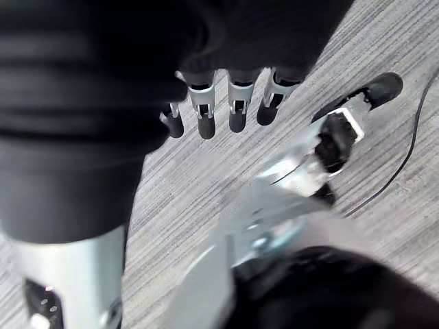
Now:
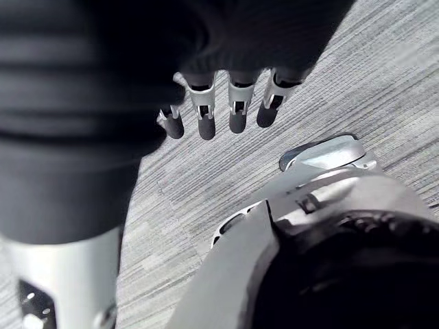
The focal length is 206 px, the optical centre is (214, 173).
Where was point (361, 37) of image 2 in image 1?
hidden
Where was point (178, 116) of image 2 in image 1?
on the gripper
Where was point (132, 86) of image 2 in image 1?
on the gripper
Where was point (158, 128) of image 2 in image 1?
on the gripper
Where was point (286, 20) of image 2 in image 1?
on the gripper
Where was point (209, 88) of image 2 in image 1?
on the gripper
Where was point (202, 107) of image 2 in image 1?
on the gripper
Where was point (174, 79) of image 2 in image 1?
on the gripper
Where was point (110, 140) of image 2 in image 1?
on the gripper
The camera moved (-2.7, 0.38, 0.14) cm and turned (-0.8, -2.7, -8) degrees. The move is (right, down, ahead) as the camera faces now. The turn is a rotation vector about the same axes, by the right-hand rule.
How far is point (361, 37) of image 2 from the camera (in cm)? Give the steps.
Same point in image 1: hidden, so can't triangulate
Depth by eye ≈ 50.4 cm
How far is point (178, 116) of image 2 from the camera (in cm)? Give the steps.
Same point in image 1: it moves with the camera, so can't triangulate
Depth by eye ≈ 16.7 cm
